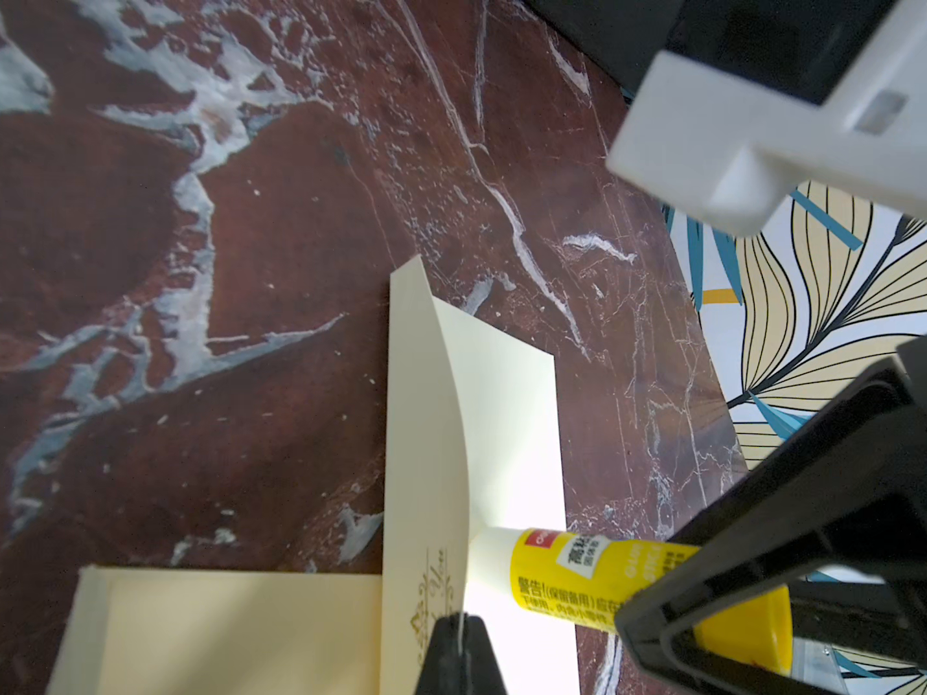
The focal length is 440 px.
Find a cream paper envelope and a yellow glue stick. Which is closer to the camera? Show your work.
Cream paper envelope: pixel (214, 673), depth ≈ 10.2 cm
Yellow glue stick: pixel (577, 576), depth ≈ 12.7 cm
Depths: 10.2 < 12.7
Closer: cream paper envelope
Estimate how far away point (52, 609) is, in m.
0.09
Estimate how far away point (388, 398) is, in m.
0.15
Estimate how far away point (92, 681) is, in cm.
8.7
